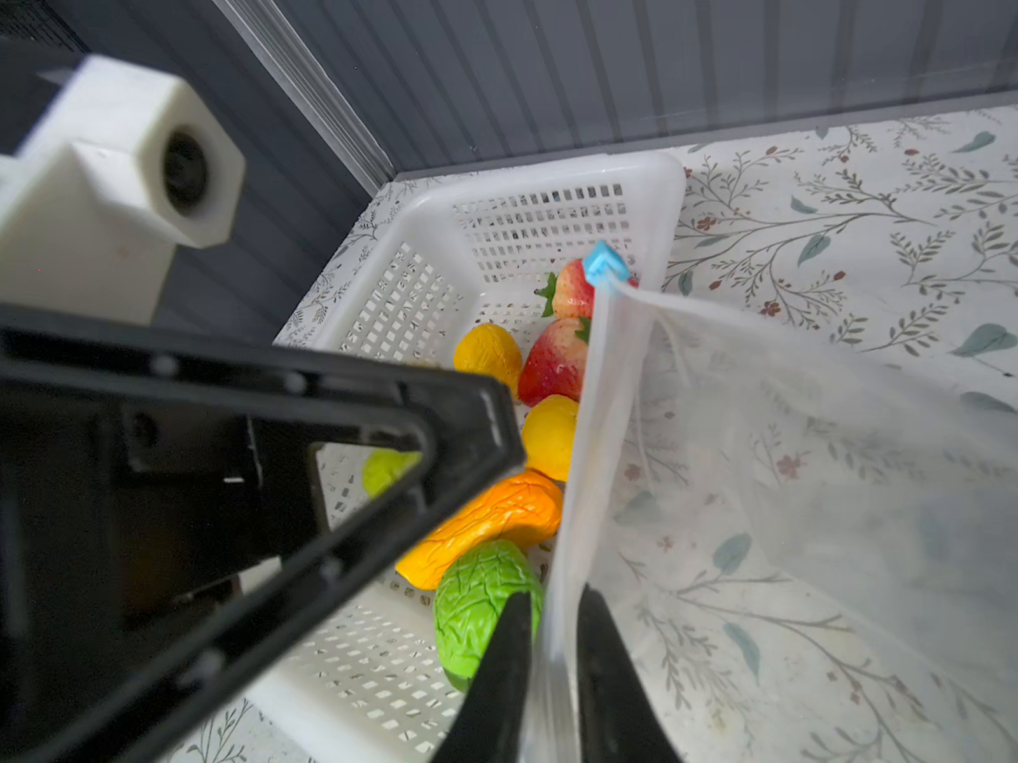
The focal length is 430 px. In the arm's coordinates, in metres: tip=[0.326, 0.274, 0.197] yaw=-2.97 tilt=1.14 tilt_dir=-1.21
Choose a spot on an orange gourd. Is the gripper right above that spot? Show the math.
Orange gourd: at (495, 522)
Going straight down, the gripper lands at: (555, 617)
Offset right in the image ≈ -0.094 m
Offset up in the image ≈ 0.073 m
Image right, in the arm's axes = (cos(yaw), sin(yaw)) = (cos(-2.97), sin(-2.97)) = (-0.985, -0.171)
Image up, in the arm's axes = (-sin(yaw), cos(yaw)) = (0.171, -0.985)
Move = offset right * image right + offset up * image up = -0.094 * (-0.985, -0.171) + 0.073 * (0.171, -0.985) = (0.105, -0.056) m
New position = tip + move = (0.326, 0.274) + (0.105, -0.056) = (0.431, 0.218) m
Distance to move = sqrt(0.105^2 + (-0.056)^2) = 0.119 m
Lined up (within 0.02 m)? 0.119 >= 0.02, so no
